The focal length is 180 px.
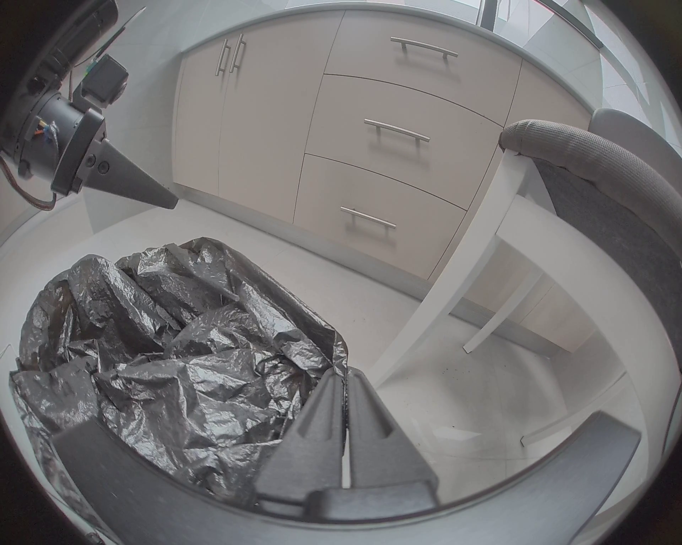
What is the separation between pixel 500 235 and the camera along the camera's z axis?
0.122 metres

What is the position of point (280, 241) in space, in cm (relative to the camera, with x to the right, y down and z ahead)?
(-23.7, -12.4, 69.2)

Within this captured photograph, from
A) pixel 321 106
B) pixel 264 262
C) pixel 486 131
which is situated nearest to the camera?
pixel 486 131

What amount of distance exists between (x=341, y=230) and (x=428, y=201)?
0.250 meters

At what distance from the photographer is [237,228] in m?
0.686

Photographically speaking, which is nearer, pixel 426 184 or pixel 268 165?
pixel 426 184

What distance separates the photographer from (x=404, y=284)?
2.009 feet

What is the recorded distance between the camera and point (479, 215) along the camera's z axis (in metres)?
0.133

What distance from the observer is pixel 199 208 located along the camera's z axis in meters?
0.745

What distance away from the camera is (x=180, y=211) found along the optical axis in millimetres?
683

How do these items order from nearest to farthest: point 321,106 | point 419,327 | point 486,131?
point 419,327
point 486,131
point 321,106

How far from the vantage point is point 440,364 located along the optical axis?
42.0cm

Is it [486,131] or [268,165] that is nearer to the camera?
[486,131]

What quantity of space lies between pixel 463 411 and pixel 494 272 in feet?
1.226

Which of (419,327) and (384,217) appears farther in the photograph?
(384,217)

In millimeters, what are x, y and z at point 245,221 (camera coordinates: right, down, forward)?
(-413, -221, 725)

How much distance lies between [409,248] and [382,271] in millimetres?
152

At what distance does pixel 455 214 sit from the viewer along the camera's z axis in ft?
1.313

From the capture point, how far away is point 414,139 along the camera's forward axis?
34.8 cm

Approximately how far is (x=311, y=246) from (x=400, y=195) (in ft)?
1.215

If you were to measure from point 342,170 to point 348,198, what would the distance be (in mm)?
75

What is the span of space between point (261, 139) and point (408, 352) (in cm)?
65.8

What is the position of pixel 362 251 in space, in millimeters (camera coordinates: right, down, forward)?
(62, -65, 542)
